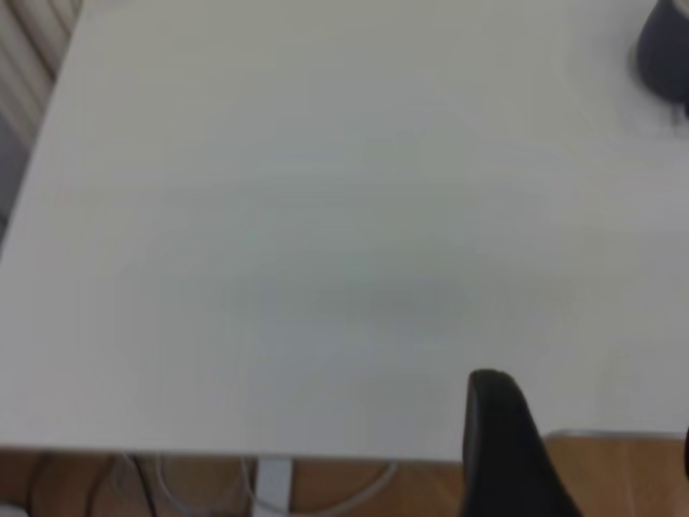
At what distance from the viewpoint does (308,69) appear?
0.617 m

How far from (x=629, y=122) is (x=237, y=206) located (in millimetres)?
344

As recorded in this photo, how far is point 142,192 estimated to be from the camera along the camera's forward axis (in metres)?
0.561

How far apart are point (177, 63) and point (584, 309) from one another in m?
0.427

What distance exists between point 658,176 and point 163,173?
0.415 m

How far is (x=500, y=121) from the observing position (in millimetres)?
580

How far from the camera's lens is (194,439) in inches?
18.26

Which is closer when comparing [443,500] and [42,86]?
[42,86]

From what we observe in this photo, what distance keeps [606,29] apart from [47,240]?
1.751ft

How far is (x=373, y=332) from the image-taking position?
1.620 ft

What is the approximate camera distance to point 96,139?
1.932 feet

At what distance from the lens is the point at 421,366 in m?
0.480

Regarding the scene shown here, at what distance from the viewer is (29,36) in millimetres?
658

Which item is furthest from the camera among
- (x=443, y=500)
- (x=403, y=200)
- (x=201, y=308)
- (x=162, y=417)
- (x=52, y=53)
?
(x=443, y=500)

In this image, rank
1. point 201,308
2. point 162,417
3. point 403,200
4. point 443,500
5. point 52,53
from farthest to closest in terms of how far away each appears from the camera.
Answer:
point 443,500 > point 52,53 > point 403,200 > point 201,308 > point 162,417

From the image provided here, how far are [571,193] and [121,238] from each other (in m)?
0.369

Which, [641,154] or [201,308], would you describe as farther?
[641,154]

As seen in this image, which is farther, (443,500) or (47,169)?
(443,500)

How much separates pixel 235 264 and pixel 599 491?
3.001 ft

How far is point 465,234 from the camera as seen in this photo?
529mm

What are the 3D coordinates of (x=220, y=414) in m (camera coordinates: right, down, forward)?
(-0.094, 0.105, 0.471)

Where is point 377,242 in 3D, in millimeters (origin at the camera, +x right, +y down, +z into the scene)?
(21, -19, 529)

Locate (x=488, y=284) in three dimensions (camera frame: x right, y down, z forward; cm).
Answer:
(10.5, 1.4, 50.8)
